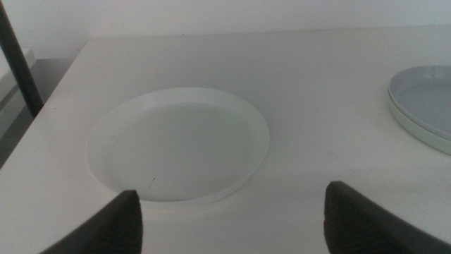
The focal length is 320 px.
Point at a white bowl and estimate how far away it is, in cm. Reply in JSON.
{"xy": [178, 143], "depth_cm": 34.9}
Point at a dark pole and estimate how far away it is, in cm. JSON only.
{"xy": [17, 60], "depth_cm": 37.3}
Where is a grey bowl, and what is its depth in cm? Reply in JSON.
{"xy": [426, 92], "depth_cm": 42.8}
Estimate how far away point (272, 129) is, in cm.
37.3
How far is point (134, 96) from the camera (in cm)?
43.7
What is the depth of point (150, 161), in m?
0.33
